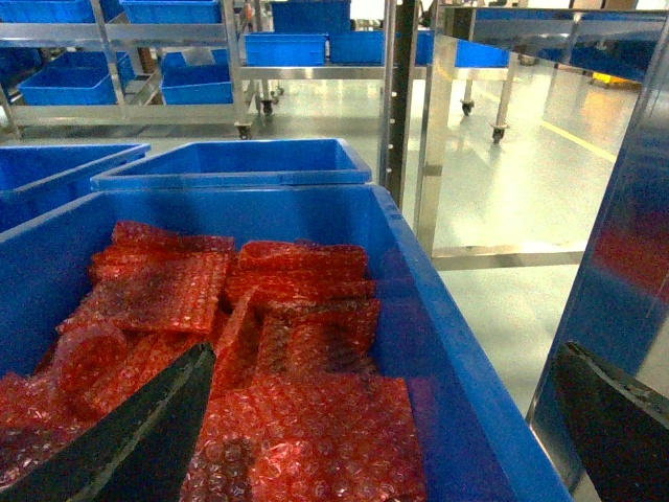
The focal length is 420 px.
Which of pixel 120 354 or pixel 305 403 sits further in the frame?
pixel 120 354

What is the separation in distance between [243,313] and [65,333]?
6.14 inches

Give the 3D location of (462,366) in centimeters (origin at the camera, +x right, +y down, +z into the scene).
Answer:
(5.3, 4.7, 18.5)

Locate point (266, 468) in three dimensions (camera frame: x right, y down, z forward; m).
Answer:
(-0.040, 0.108, 0.217)

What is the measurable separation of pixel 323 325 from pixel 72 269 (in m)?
0.259

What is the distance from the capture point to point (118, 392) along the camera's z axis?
0.282m

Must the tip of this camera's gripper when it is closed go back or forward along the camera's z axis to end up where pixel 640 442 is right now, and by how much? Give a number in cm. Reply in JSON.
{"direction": "back", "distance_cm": 2.7}

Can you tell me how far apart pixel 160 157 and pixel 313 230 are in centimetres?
36.0

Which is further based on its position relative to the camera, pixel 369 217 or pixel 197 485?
pixel 369 217

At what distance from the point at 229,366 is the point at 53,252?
22.5 cm

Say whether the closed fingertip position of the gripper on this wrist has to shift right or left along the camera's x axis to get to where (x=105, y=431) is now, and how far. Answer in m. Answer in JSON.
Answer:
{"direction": "left", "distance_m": 0.049}

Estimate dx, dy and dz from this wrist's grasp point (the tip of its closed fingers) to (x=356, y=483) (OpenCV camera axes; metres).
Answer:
(-0.002, 0.087, 0.104)

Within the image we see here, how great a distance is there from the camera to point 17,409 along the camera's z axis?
0.254 metres

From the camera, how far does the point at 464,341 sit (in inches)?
7.94

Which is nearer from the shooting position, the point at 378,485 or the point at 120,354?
the point at 378,485

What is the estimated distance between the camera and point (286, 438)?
22.8cm

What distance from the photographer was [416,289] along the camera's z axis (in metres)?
0.255

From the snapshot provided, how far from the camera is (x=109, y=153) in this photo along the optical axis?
2.962ft

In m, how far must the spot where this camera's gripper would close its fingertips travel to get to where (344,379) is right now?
0.183

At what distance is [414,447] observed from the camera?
0.780 ft

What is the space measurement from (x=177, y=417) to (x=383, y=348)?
332 millimetres

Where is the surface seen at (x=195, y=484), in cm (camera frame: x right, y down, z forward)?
(-7.6, 11.6, 21.6)

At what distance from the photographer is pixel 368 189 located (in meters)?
0.510

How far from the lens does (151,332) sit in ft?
1.148

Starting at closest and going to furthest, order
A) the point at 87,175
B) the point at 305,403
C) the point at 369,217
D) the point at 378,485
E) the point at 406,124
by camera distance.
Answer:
1. the point at 378,485
2. the point at 305,403
3. the point at 369,217
4. the point at 87,175
5. the point at 406,124

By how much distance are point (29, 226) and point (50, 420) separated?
7.92 inches

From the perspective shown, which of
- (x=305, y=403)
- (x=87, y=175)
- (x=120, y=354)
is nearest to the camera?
(x=305, y=403)
